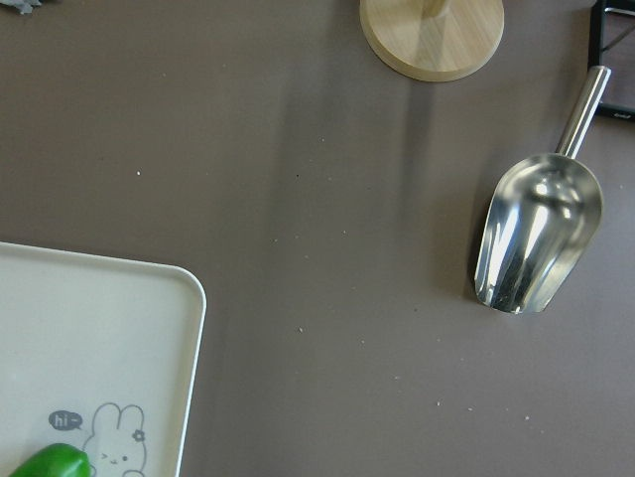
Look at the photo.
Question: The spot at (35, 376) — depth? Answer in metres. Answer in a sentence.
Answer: Looking through the camera, the spot at (35, 376) is about 0.399 m away.

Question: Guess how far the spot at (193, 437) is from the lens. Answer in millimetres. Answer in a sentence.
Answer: Seen from the camera, the spot at (193, 437) lies at a depth of 400 mm.

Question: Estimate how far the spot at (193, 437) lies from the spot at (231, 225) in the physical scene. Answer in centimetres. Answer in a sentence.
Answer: Taking depth into account, the spot at (231, 225) and the spot at (193, 437) are 19.3 cm apart.

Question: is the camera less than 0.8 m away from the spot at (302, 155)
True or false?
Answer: true

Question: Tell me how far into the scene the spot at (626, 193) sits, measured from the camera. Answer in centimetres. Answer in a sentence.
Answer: From the viewpoint of this photo, the spot at (626, 193) is 48.0 cm away.

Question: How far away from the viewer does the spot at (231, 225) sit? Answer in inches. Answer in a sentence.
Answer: From where the picture was taken, the spot at (231, 225) is about 17.3 in away.

